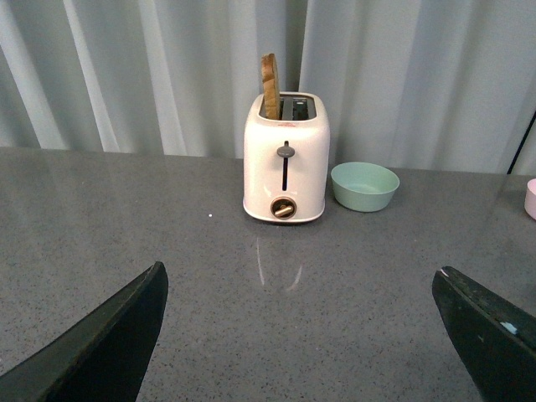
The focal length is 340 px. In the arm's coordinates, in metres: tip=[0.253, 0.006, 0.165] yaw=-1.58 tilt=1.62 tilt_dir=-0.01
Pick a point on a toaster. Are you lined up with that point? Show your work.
Toaster: pixel (286, 150)
Going straight down, the gripper lands: below the image
Gap right in the image ≈ 0.019 m
Gap up in the image ≈ 0.348 m
Image right, in the arm's axes = (cos(yaw), sin(yaw)) = (cos(-1.58), sin(-1.58)) = (-0.009, -1.000)
Image up, in the arm's axes = (-sin(yaw), cos(yaw)) = (1.000, -0.009)
Move = gap right * image right + gap up * image up = 0.019 * (-0.009, -1.000) + 0.348 * (1.000, -0.009) = (0.348, -0.022) m
Target = tip + move = (0.253, 0.006) + (0.348, -0.022) = (0.601, -0.016) m
Length of the move = sqrt(0.348^2 + (-0.022)^2) = 0.349 m
Lined up (within 0.02 m)? 0.349 >= 0.02, so no
